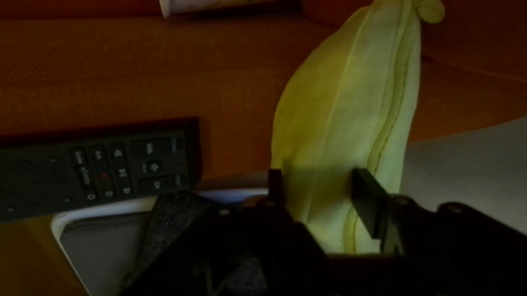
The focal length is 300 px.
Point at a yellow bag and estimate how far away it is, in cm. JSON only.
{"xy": [341, 111], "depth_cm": 14.9}
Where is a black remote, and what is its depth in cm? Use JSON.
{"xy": [103, 168], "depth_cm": 15.7}
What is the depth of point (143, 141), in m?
0.157
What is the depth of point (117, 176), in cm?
16.1
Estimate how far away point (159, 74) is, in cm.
17.0
